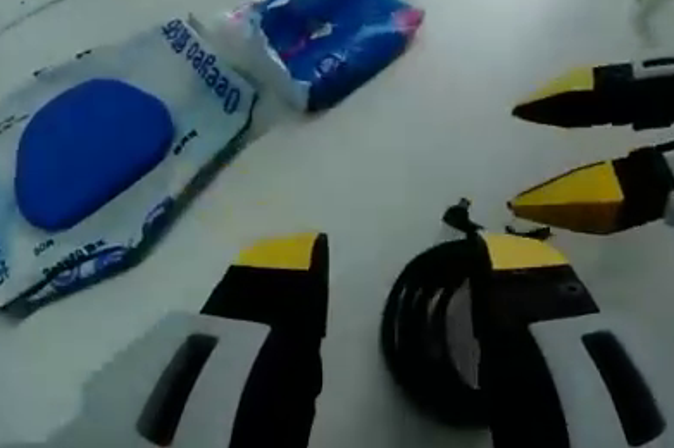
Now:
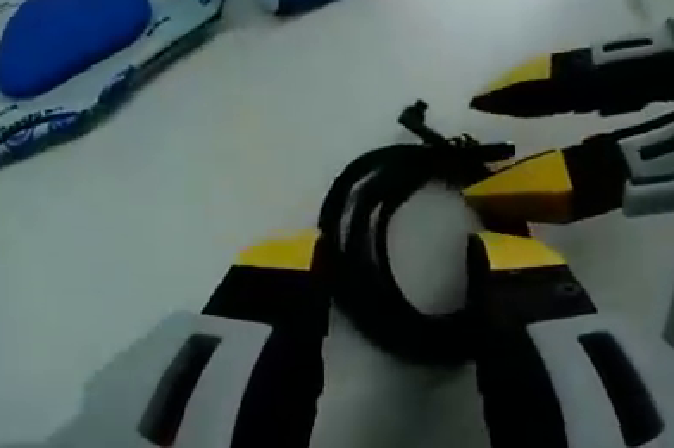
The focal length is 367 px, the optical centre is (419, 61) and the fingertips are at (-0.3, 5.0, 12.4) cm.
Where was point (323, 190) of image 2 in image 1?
[383, 293]
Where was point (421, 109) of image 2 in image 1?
[464, 207]
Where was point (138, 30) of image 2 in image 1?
[164, 147]
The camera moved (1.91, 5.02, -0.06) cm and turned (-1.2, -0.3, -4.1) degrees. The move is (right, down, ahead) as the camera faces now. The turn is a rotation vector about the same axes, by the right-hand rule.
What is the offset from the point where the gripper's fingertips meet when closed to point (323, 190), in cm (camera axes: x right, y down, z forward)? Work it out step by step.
Same point in image 1: (383, 293)
Lens distortion: too large to triangulate
Depth by eye ≈ 15.6 cm
Right of the camera ≈ -4.4 cm
Down from the camera ≈ 5.9 cm
Offset = (right, down, depth) - fingertips = (-4.4, 5.9, 15.6) - (-0.3, 5.0, 12.4) = (-4.1, 0.9, 3.2) cm
Between the fingers? no
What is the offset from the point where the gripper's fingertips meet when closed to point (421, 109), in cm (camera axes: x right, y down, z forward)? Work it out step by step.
Same point in image 1: (464, 207)
Lens distortion: too large to triangulate
Depth by eye ≈ 19.0 cm
Right of the camera = (x - centre x) * depth / focal length = (421 - 419) * 19.0 / 367 = 0.1 cm
Down from the camera = (y - centre y) * depth / focal length = (109 - 61) * 19.0 / 367 = 2.5 cm
Offset = (right, down, depth) - fingertips = (0.1, 2.5, 19.0) - (-0.3, 5.0, 12.4) = (0.4, -2.5, 6.6) cm
Between the fingers? no
